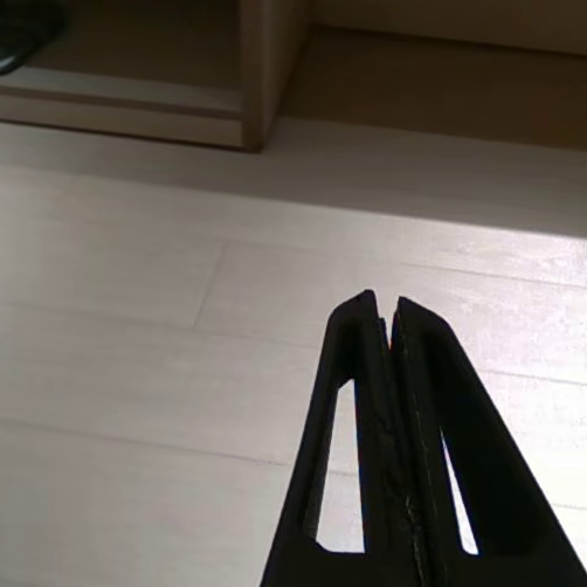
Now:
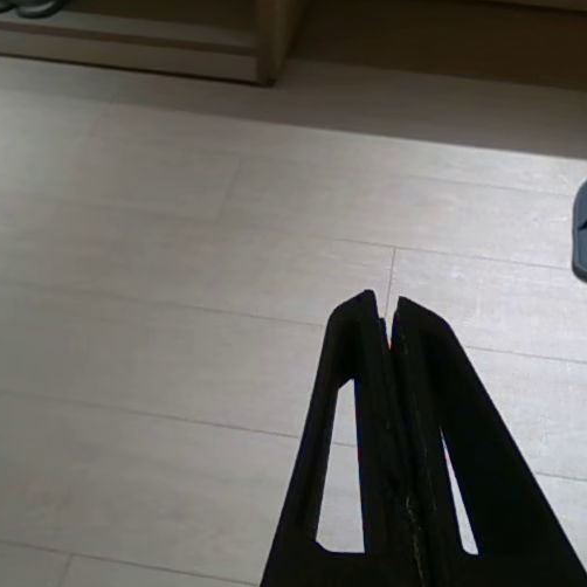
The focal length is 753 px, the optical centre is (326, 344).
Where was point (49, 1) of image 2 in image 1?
[9, 56]
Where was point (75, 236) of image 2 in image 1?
[27, 350]
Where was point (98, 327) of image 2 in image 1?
[49, 476]
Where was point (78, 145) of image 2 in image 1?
[38, 229]
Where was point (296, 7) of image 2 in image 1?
[287, 60]
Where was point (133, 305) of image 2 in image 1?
[92, 444]
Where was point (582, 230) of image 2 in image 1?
out of view
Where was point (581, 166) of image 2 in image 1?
out of view
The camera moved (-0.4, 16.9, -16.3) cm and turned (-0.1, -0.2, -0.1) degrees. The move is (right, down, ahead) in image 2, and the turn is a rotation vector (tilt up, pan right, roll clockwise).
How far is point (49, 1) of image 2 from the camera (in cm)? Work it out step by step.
In image 1: (9, 56)
Lens distortion: small
Without the rotation = (9, 56) rotated by (0.1, 0.2, 0.1) degrees = (12, 54)
Parallax in y = 54 - 1 = 53 px
Pixels from centre = 54 - 344 = -290 px
Depth = (focal length * move down - pixels from centre * move ahead) / parallax = (753 * 16.9 - (-290) * (-16.3)) / 53 = (12725.7 - 4727) / 53 = 7998.7 / 53 = 150.9 cm
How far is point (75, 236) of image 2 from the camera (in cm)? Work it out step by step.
In image 1: (27, 350)
Lens distortion: small
Without the rotation = (27, 350) rotated by (0.1, 0.2, 0.1) degrees = (30, 348)
Parallax in y = 348 - 236 = 112 px
Pixels from centre = 348 - 344 = 4 px
Depth = (focal length * move down - pixels from centre * move ahead) / parallax = (753 * 16.9 - 4 * (-16.3)) / 112 = (12725.7 - (-65.2)) / 112 = 12790.9 / 112 = 114.2 cm
